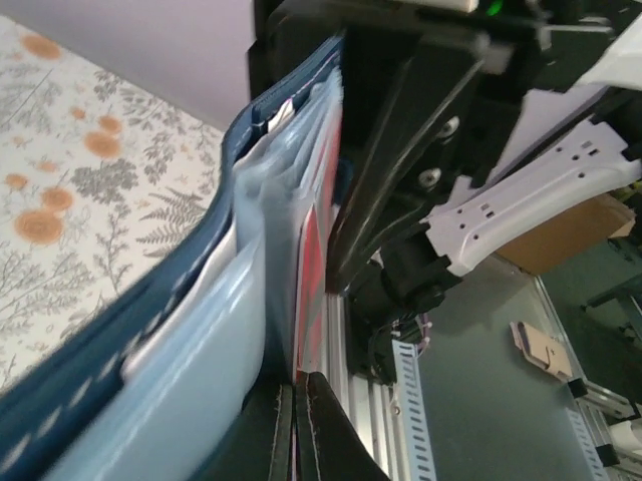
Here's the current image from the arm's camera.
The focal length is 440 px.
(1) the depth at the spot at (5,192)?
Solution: 38.9 centimeters, roughly.
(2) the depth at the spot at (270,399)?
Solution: 7.7 centimeters, roughly.
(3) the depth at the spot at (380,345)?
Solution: 56.0 centimeters, roughly.
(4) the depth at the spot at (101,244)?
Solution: 42.0 centimeters, roughly.
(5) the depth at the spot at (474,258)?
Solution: 47.0 centimeters, roughly.
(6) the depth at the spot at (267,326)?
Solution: 8.7 centimeters, roughly.
